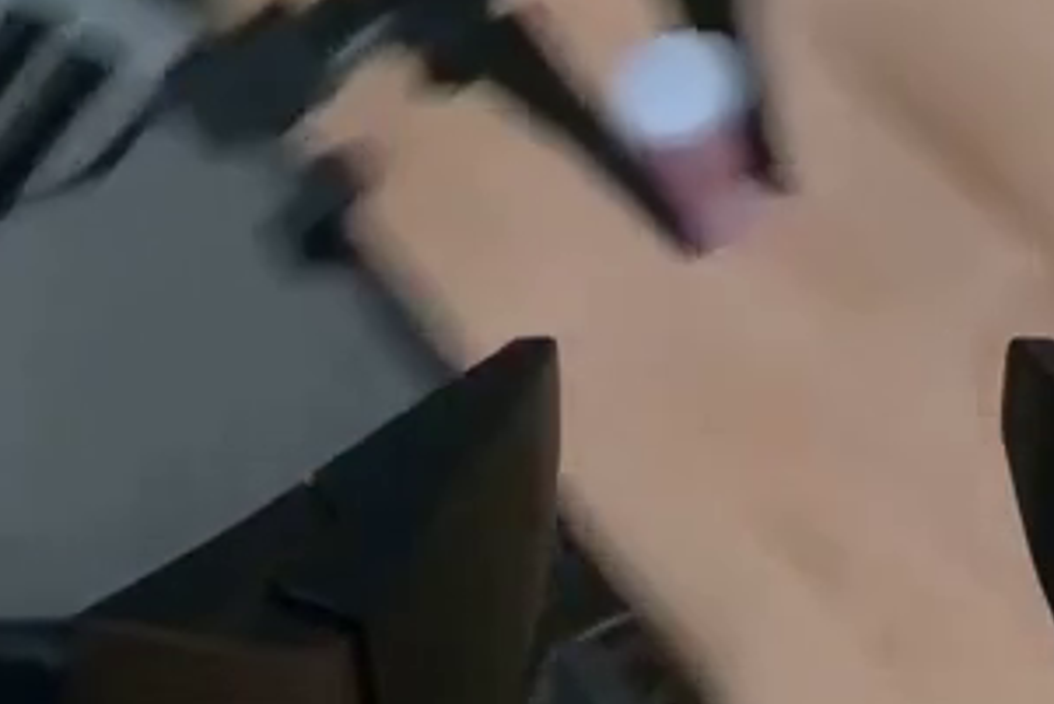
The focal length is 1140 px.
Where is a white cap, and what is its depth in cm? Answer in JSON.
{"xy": [677, 85], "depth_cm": 25.9}
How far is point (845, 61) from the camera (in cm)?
43.2
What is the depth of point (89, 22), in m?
0.52
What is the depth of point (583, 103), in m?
0.26
